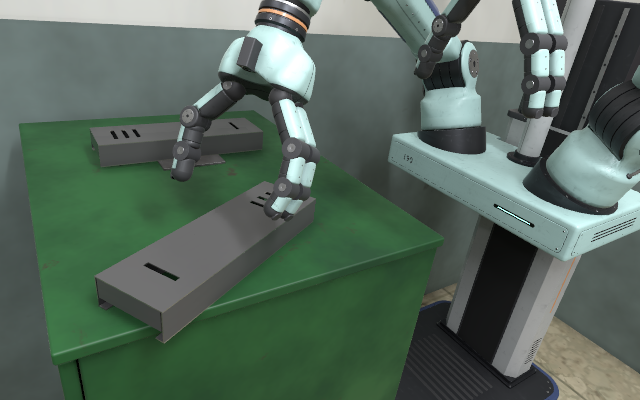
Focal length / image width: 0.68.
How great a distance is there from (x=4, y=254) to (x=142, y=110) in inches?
17.65

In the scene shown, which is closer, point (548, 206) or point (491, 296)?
point (548, 206)

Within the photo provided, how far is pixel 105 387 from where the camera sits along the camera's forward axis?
1.439ft

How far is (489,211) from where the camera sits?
93.4cm

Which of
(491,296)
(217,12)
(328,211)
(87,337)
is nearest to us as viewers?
(87,337)

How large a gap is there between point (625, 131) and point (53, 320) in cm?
87.1

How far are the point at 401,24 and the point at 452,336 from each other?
1.038 meters

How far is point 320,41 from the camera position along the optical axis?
1194mm

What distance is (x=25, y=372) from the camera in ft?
3.773

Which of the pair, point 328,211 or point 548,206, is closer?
point 328,211

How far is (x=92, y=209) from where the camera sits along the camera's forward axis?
1.996 ft

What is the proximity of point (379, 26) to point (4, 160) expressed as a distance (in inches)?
39.34

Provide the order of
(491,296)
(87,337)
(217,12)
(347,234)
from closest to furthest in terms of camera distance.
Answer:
1. (87,337)
2. (347,234)
3. (217,12)
4. (491,296)

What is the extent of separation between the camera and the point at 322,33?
118.9cm

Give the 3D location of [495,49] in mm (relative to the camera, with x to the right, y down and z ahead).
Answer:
(637, -546, 1598)

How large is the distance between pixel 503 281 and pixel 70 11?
1.264m

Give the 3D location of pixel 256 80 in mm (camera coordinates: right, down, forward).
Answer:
(-70, -133, 488)

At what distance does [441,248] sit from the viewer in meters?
1.995

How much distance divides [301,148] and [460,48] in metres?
0.755

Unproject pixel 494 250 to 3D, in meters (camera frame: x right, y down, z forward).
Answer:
(0.512, 0.148, 1.292)

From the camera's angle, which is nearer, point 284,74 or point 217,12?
point 284,74

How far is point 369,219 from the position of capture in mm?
674

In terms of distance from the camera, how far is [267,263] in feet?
1.781
